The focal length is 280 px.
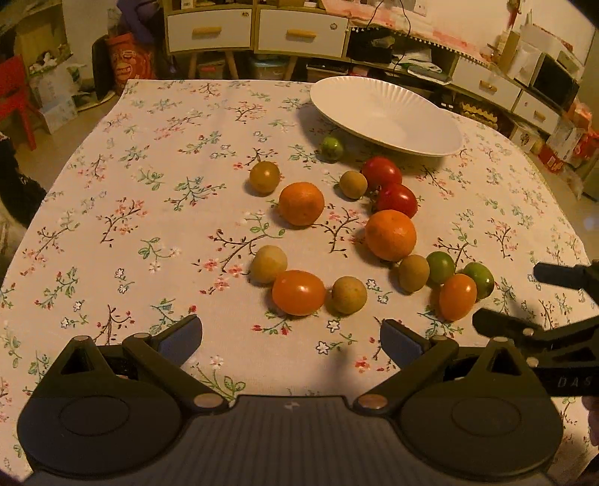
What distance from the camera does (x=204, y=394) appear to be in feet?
0.204

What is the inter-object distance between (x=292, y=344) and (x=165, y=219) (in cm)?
15.1

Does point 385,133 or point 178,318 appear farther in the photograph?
point 385,133

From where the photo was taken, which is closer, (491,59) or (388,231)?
(388,231)

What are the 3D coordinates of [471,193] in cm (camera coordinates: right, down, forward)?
(22.6, -7.8, 29.0)

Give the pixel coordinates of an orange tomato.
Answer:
[298, 292]

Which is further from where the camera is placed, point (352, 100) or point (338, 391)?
point (352, 100)

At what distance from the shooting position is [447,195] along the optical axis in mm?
279

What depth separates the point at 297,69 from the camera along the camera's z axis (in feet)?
3.493

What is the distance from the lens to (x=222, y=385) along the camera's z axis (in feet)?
0.516

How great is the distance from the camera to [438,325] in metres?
0.192

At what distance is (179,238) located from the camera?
217mm

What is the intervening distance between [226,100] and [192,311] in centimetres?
31.2

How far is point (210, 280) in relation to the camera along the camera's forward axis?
0.200 metres

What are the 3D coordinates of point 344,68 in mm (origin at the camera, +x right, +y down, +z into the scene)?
(240, -848, 1033)

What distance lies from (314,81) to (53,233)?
4.066 feet

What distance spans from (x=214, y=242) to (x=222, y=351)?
0.089 meters

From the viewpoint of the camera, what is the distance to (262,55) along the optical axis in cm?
99.0
